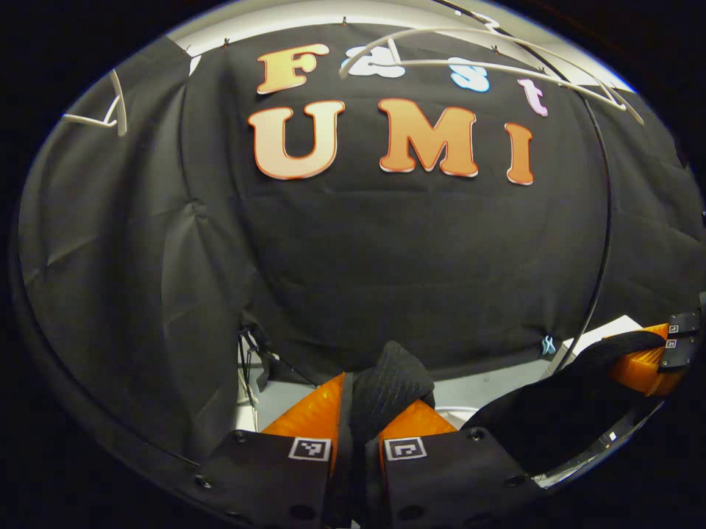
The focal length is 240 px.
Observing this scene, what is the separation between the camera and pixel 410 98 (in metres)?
0.585

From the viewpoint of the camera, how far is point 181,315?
61.7 centimetres

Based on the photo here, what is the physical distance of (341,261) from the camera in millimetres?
795

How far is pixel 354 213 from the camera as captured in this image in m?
0.739

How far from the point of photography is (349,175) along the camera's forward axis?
699 millimetres

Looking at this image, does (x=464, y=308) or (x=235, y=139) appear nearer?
(x=235, y=139)

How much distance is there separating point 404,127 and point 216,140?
671mm

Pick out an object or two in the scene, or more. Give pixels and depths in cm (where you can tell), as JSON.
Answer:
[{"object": "black knit garment", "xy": [388, 378], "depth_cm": 10.7}, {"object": "black curved rail post", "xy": [608, 220]}]

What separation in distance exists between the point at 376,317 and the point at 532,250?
0.694 metres

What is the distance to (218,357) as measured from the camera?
726 mm

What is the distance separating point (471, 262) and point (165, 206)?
3.580ft

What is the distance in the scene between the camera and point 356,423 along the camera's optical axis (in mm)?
79

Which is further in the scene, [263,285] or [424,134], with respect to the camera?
[263,285]

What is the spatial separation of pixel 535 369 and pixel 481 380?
0.353 meters

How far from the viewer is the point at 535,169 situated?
2.054ft

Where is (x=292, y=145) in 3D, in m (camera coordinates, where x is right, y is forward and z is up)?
(-0.202, 0.667, 0.444)

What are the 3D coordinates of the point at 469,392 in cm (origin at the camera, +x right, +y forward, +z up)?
(53.5, 83.6, -67.3)
